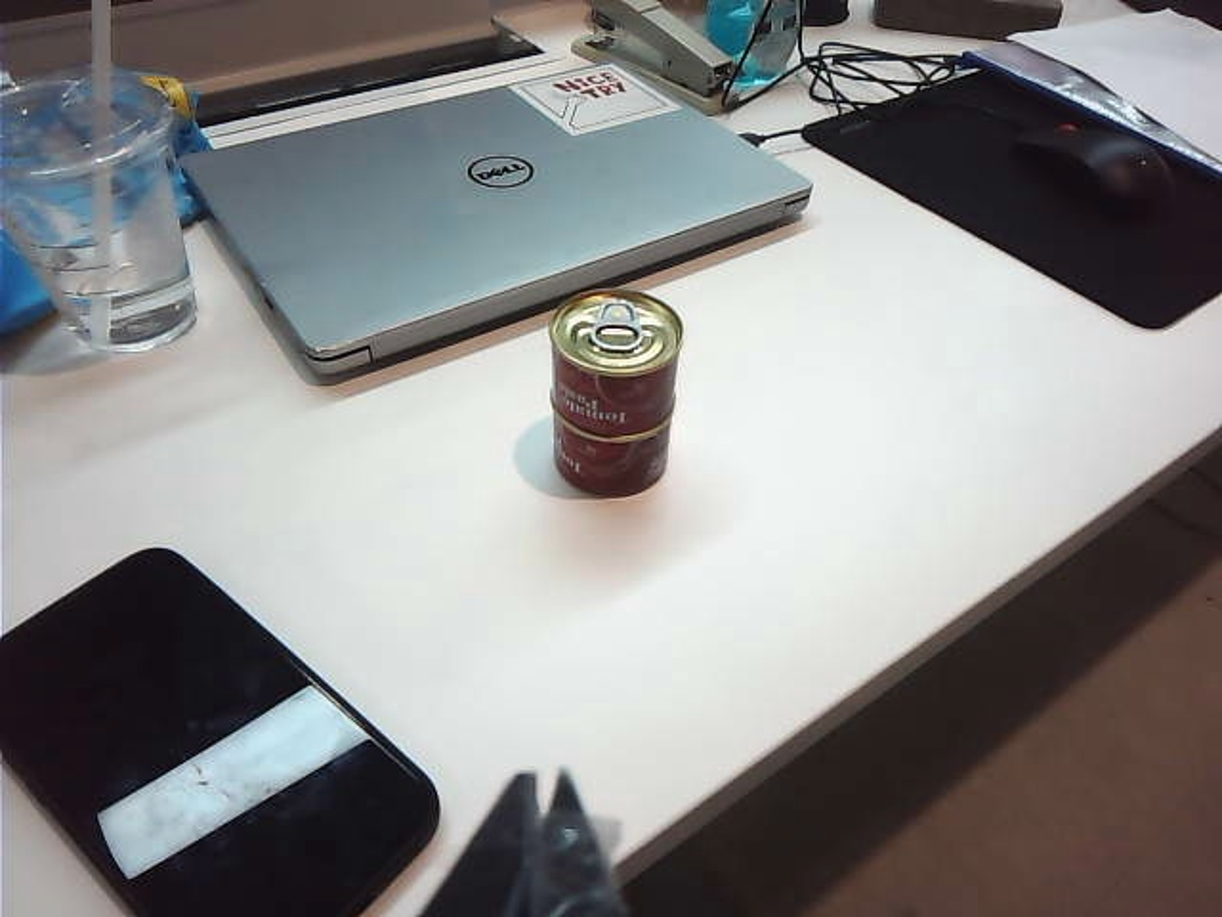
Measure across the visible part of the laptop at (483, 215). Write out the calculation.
True size ≈ 32.3 cm
Edges: (249, 269), (761, 152)
Apparent size = √((761 - 249)² + (269 - 152)²) = 525 px
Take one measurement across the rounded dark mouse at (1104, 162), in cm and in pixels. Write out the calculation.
True size ≈ 9.5 cm
Edges: (1040, 130), (1168, 194)
Apparent size = √((1168 - 1040)² + (194 - 130)²) = 143 px
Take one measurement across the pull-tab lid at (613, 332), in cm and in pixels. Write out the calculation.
True size ≈ 5.2 cm
Edges: (550, 332), (680, 332)
Apparent size = 680 - 550 = 130 px
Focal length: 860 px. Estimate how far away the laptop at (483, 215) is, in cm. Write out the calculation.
Depth = focal length × true size / apparent size = 860 × 32.3 / 525 = 52.9 cm
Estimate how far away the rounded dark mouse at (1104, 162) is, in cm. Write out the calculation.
Depth = focal length × true size / apparent size = 860 × 9.5 / 143 = 57.1 cm
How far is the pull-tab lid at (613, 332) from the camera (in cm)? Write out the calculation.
Depth = focal length × true size / apparent size = 860 × 5.2 / 130 = 34.4 cm
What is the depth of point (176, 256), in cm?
42.4
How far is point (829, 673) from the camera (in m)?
0.324
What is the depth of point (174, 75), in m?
0.649
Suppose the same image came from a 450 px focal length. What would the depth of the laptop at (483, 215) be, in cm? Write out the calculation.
Depth = focal length × true size / apparent size = 450 × 32.3 / 525 = 27.7 cm
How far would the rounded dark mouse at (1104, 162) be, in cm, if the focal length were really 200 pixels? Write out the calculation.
Depth = focal length × true size / apparent size = 200 × 9.5 / 143 = 13.3 cm
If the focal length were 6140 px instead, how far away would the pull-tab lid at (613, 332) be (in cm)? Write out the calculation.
Depth = focal length × true size / apparent size = 6140 × 5.2 / 130 = 245.6 cm
